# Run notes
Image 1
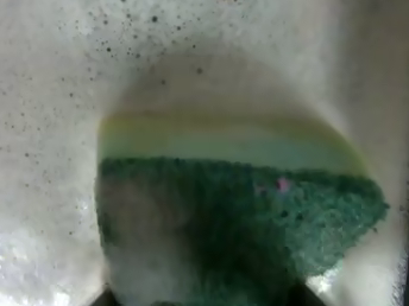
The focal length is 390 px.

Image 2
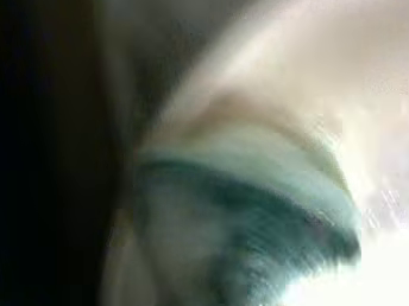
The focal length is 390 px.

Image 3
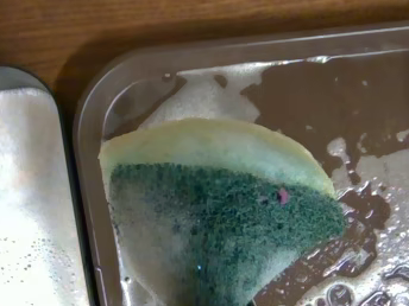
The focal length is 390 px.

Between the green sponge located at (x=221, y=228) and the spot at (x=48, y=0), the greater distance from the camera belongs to the spot at (x=48, y=0).
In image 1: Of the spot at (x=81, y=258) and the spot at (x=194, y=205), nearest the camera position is the spot at (x=194, y=205).
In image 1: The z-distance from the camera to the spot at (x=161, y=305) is 0.076 m.
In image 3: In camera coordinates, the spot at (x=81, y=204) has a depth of 0.221 m.
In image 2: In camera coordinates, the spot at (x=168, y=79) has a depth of 0.087 m.
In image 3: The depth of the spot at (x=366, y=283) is 0.247 m.
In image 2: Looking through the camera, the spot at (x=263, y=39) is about 0.086 m away.
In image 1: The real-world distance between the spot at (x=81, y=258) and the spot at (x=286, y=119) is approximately 0.059 m.
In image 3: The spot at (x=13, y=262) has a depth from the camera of 0.220 m.
